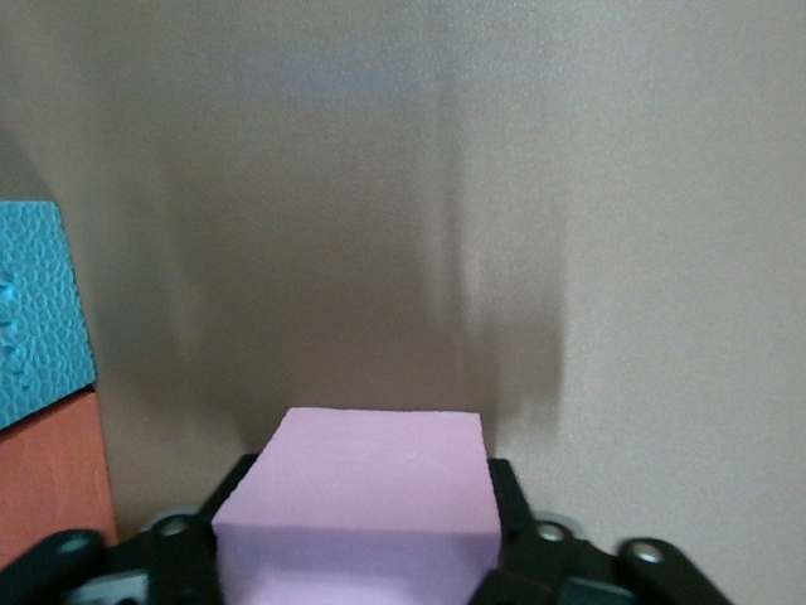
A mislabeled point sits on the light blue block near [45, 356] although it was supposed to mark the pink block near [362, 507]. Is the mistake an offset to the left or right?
Left.
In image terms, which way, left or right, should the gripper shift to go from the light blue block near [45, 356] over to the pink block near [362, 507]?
Right.
